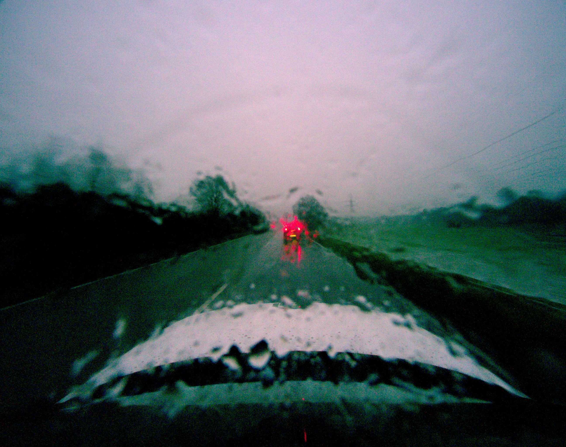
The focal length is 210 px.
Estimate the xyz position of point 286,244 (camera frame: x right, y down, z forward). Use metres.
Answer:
(-0.02, 1.89, 18.26)

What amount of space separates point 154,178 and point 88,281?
1259 centimetres

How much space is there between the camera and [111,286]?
17.9 ft

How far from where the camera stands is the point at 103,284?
5.71 m

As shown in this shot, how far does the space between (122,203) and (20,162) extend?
4921 millimetres

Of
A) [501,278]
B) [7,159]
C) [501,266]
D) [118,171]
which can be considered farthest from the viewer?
[501,266]

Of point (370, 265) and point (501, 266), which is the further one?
point (501, 266)

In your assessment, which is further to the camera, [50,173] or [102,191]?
[102,191]

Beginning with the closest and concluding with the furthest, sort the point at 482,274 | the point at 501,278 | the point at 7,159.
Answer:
the point at 7,159
the point at 501,278
the point at 482,274

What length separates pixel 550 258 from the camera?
73.7 feet

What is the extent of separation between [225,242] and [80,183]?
9.94m

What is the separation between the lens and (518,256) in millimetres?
24241

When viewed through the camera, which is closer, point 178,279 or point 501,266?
point 178,279

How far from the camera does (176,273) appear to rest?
673 centimetres

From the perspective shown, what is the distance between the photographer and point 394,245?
37.3 m

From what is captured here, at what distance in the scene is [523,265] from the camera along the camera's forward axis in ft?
64.2

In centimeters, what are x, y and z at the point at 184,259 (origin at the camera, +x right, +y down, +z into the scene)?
(-465, 166, 962)

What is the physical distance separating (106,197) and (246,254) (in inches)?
439

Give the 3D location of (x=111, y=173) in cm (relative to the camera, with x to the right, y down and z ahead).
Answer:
(-1158, -317, 1400)

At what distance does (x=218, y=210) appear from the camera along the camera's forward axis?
35.1m

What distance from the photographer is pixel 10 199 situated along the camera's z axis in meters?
8.82

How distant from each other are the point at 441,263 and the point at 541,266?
760cm

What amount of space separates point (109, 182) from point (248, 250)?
34.5ft
